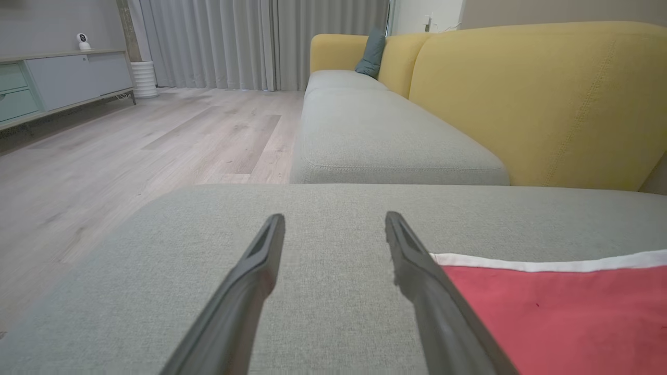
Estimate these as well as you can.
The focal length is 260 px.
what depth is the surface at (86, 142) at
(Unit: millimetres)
About 1563 mm from the camera.
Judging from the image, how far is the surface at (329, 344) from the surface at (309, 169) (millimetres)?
Straight line: 456 mm.
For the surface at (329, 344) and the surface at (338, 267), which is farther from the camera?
The more distant is the surface at (338, 267).
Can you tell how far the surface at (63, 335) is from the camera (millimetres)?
201 mm from the camera.
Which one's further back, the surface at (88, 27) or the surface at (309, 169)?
The surface at (88, 27) is further away.
